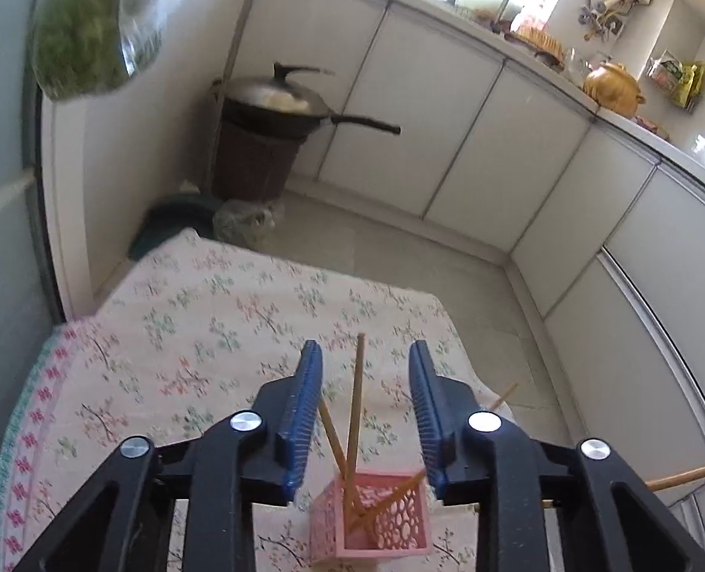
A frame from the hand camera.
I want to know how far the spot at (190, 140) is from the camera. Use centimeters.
95.5

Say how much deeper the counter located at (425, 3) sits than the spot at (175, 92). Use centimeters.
13.0

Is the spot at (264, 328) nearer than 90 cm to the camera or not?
yes

